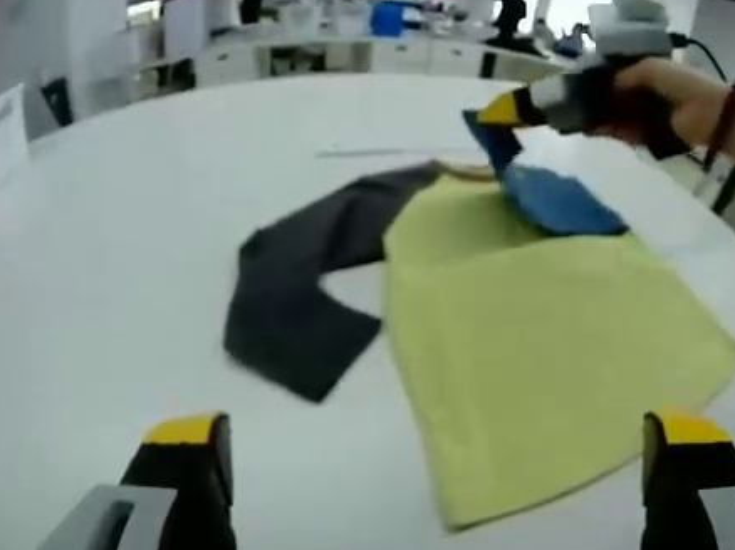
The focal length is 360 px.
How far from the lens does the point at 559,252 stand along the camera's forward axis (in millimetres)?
340

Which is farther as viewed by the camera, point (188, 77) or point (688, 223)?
point (188, 77)

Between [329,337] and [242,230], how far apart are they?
176mm

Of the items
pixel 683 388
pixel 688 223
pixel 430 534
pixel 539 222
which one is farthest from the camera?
pixel 688 223

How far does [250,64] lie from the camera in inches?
73.79

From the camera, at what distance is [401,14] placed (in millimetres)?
1927

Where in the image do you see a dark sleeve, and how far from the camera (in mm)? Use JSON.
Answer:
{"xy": [304, 290], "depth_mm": 296}

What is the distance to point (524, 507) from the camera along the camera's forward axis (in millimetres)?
165

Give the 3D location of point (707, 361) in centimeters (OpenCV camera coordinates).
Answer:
(32.4, 9.0, 22.1)

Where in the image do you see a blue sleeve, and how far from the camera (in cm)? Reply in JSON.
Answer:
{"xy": [564, 200], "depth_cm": 42.1}

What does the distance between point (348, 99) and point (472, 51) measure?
6.269 ft

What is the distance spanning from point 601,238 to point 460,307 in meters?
0.228

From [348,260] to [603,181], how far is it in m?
0.468

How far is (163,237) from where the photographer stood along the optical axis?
14.22 inches

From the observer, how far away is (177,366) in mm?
243

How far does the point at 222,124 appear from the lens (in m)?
0.624

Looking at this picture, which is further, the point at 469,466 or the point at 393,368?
the point at 393,368

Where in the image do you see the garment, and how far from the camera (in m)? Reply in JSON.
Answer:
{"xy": [556, 334], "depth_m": 0.261}

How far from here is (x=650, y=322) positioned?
264 millimetres

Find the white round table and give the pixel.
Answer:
[86, 275]

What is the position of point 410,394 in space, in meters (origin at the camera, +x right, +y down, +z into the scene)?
(0.027, 0.081, 0.232)
